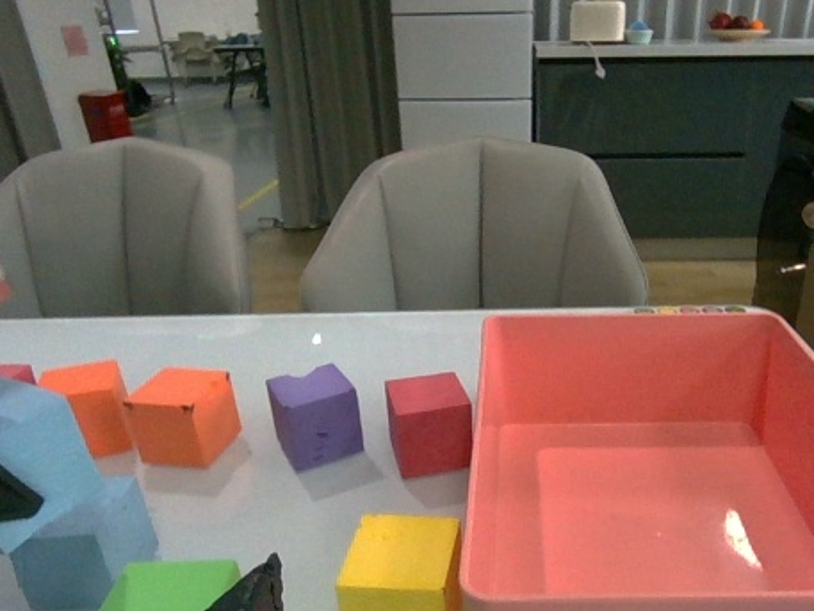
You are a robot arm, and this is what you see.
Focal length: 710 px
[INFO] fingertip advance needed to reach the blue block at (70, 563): 246 millimetres
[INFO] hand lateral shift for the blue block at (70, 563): Left 263 millimetres
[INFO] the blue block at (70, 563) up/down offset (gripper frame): Down 223 millimetres
